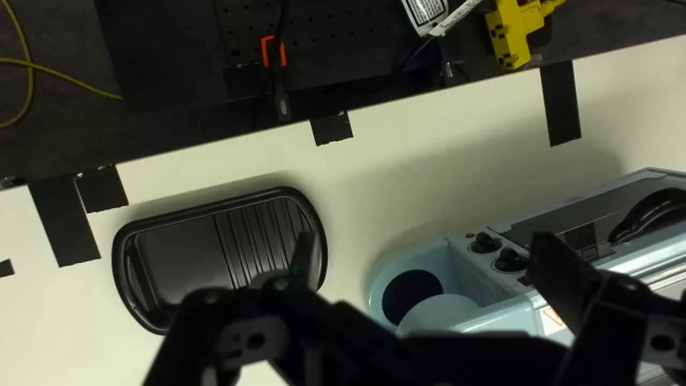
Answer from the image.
Weighing the surface at (21, 344) against the surface at (535, 312) for camera distance, the nearer is the surface at (535, 312).
Seen from the camera, the surface at (203, 283) lies at a depth of fifty-three centimetres.
From where the picture was taken, the surface at (393, 178) is about fifty-five centimetres away.
The camera is separated from the surface at (614, 299) by eleven centimetres.
Seen from the camera, the surface at (267, 55) lies at a depth of fifty-one centimetres.
The segment joining the surface at (535, 312) and the surface at (614, 299) has a length of thirty centimetres.
Measured point to point, the surface at (393, 178) and the surface at (535, 214) are twenty centimetres apart.
